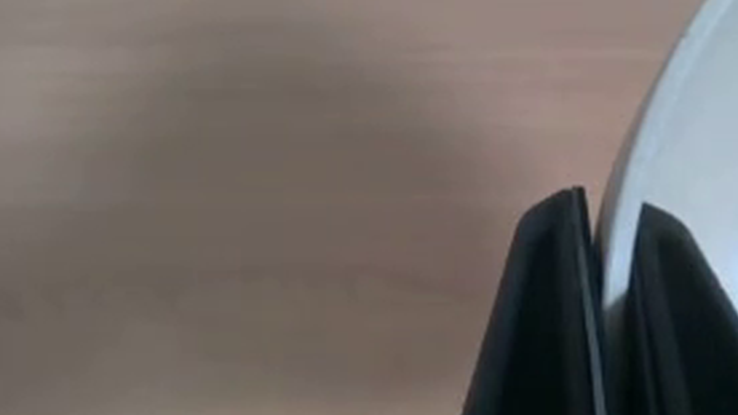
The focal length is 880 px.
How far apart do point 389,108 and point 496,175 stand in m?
0.052

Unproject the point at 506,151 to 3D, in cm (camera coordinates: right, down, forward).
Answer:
(5.7, -2.3, 35.7)

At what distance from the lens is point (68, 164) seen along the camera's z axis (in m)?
0.349

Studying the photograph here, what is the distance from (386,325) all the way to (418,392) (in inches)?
1.09

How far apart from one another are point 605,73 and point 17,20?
0.233 metres

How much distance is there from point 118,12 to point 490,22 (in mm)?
149

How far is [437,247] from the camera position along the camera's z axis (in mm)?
340

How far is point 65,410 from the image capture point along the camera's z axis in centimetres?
31.4

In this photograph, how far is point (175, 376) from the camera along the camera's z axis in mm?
319

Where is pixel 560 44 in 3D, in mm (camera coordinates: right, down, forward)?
(84, -71, 376)

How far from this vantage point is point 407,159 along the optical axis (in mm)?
356

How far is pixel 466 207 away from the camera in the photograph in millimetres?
347

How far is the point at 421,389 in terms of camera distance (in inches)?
12.53

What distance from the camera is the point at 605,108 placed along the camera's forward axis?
14.33 inches

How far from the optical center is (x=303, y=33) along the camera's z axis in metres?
0.375

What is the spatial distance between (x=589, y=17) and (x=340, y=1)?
10.7 cm

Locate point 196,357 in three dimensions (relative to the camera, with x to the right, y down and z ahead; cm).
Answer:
(-5.9, 5.3, 32.2)
